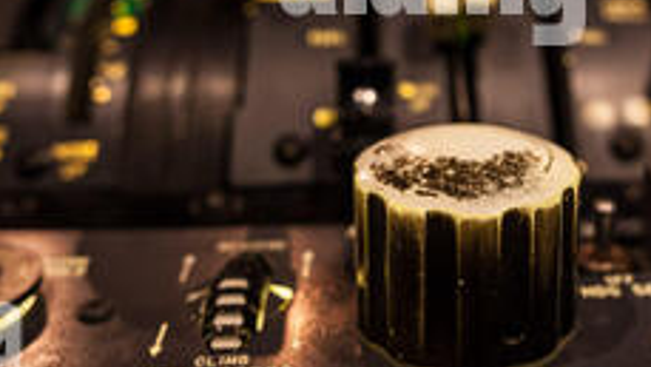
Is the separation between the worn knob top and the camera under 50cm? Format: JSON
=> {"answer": true}
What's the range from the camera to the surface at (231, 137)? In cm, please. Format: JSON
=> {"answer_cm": 31.2}
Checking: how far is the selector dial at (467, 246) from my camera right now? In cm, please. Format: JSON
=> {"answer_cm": 23.6}
